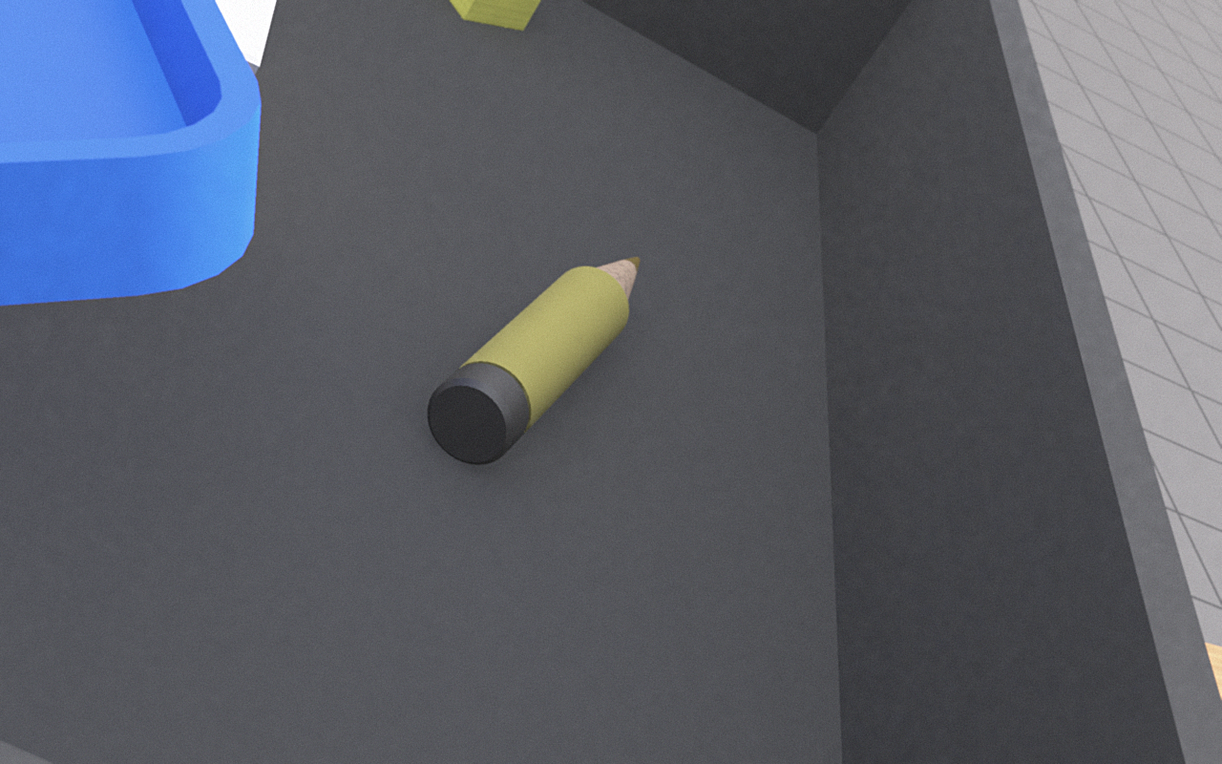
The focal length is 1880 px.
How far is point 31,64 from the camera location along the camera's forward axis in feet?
0.846

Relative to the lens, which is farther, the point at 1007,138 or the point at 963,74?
the point at 963,74

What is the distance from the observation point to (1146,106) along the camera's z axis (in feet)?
2.414

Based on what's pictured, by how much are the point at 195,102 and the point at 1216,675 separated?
233mm

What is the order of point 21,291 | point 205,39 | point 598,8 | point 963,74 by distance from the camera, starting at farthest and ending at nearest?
point 598,8 > point 963,74 > point 205,39 > point 21,291

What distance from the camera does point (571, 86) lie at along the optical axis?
1.523 feet

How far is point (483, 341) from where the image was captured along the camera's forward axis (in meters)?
0.357

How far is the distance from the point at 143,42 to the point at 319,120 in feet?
0.390

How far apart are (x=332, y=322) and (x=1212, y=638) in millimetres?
219

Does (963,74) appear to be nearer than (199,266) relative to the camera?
No

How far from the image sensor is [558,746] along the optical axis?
0.933ft

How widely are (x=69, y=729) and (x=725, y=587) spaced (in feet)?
0.437

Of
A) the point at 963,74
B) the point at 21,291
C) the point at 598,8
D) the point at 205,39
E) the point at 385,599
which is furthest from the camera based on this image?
the point at 598,8

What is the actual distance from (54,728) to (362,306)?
4.87 inches

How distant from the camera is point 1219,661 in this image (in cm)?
37.4

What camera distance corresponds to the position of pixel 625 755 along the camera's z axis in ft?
0.953

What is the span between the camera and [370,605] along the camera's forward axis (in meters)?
0.286

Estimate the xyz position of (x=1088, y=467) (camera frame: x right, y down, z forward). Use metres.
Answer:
(0.073, 0.013, 0.288)

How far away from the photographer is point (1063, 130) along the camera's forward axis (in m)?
0.657

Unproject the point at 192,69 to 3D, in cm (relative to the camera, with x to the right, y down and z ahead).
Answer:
(-5.4, -4.0, 24.3)

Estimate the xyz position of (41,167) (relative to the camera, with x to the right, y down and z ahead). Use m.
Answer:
(-0.063, -0.024, 0.207)
